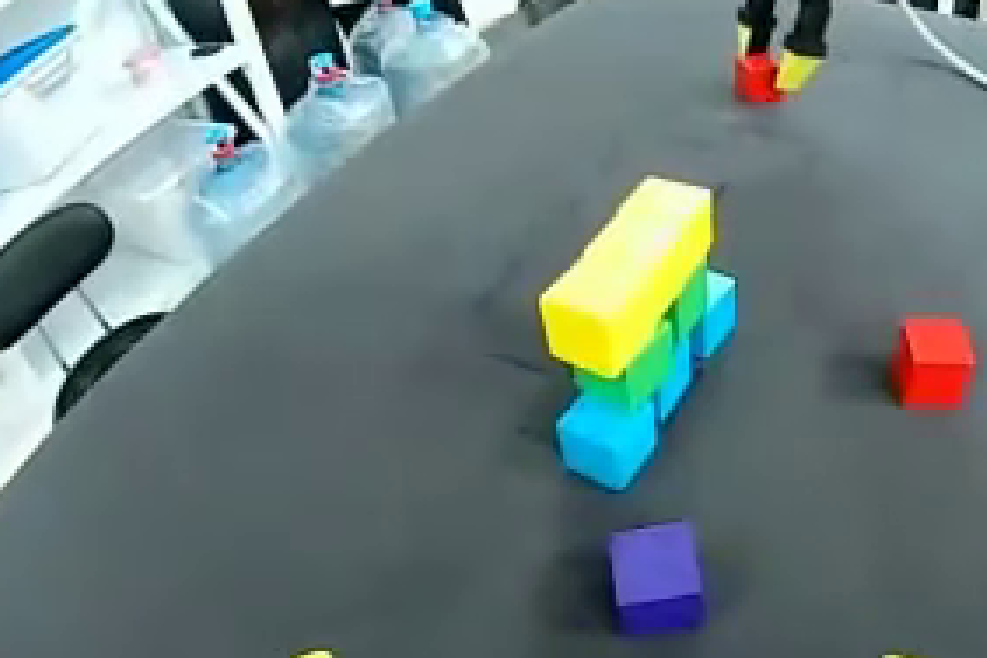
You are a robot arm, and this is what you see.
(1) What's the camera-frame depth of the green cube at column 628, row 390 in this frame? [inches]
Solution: Depth: 11.4 in.
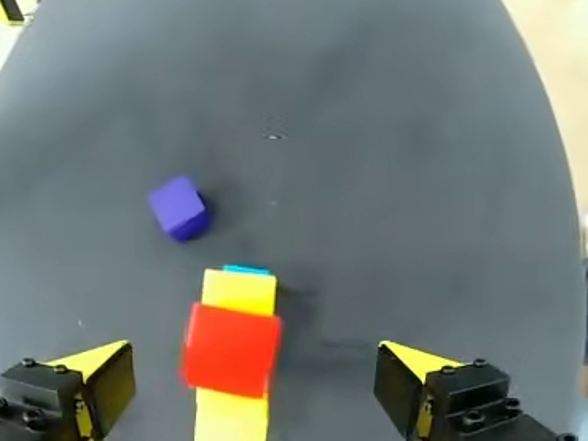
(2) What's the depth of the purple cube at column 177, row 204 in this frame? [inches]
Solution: Depth: 8.5 in.
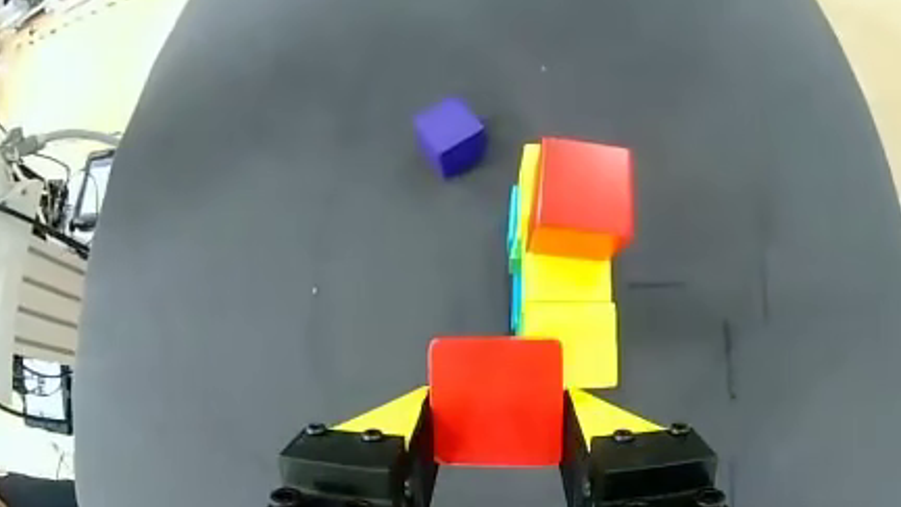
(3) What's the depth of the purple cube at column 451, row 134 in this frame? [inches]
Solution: Depth: 9.4 in.
